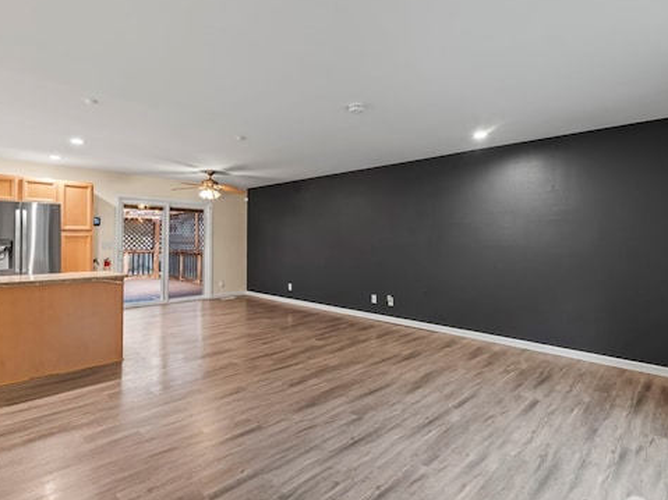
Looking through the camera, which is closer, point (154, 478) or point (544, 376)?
point (154, 478)

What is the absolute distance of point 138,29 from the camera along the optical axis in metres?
1.92

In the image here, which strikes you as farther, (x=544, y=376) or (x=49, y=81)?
(x=544, y=376)

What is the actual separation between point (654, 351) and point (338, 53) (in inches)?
166

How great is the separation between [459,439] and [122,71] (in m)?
3.47

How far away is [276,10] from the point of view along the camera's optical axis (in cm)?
181

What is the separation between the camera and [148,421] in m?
2.52

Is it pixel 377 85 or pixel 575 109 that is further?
pixel 575 109

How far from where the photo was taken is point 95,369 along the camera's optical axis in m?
3.46

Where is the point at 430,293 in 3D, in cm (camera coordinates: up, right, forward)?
(-62, 139, 550)

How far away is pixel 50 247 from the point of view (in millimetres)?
4890

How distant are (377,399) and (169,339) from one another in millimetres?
2882

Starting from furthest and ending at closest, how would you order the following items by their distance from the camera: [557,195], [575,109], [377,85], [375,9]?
[557,195], [575,109], [377,85], [375,9]

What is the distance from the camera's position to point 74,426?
7.85ft

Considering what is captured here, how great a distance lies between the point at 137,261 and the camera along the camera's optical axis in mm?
8115

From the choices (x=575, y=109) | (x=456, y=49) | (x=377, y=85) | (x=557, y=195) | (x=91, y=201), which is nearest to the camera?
(x=456, y=49)

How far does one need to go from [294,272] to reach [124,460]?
17.5 feet

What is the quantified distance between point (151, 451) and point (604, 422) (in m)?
3.14

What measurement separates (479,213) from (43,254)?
6.17 meters

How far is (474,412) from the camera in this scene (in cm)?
290

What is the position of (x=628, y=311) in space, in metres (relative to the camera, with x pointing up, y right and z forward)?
(-0.62, 3.02, 4.03)

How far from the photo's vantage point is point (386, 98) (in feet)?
10.0

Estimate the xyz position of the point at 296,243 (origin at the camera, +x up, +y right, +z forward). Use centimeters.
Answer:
(16, -81, 728)
